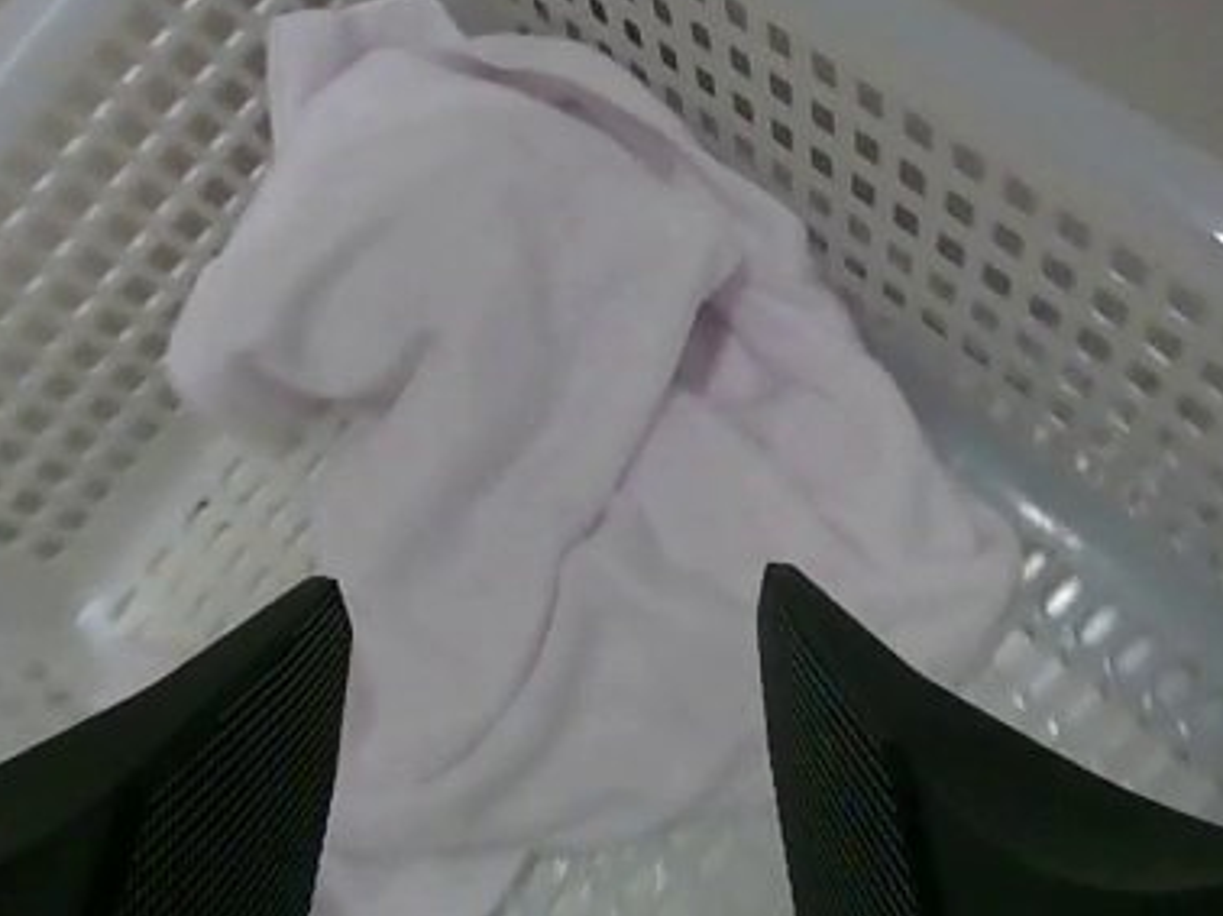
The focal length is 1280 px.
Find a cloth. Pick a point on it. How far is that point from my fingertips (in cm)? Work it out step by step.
Where the fingertips would meet: at (548, 601), depth: about 14.9 cm
Cloth: at (609, 390), depth: about 30.6 cm
Forward = object depth - fingertip depth = 30.6 - 14.9 = 15.7 cm
Right of the fingertips: about 0.9 cm
Down from the fingertips: about -3.0 cm
Total distance = sqrt(forward^2 + right^2 + down^2) = sqrt(15.7^2 + 0.9^2 + (-3.0)^2) = 16.0 cm
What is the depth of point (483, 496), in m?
0.312
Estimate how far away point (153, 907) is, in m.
0.088
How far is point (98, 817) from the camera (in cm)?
8.2
